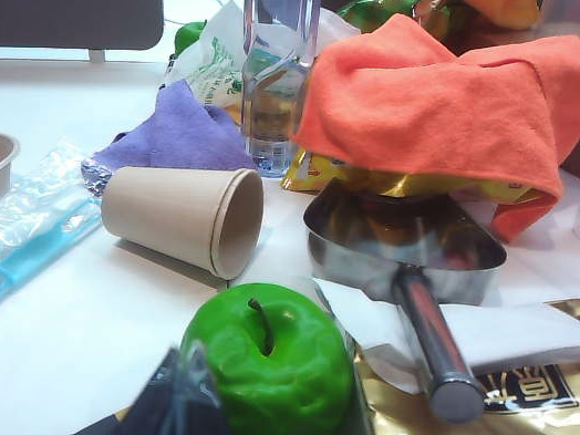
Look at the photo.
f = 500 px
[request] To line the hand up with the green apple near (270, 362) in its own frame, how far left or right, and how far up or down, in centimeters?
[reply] 2.3 centimeters to the right; 6.7 centimeters down.
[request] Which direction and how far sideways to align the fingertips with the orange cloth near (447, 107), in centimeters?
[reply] 15.0 centimeters to the right.
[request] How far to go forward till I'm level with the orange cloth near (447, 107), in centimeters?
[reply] ~26.1 centimeters.
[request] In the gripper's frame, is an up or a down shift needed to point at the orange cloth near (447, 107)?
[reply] Down.
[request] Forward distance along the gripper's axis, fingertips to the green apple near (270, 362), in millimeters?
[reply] ~63 millimeters.
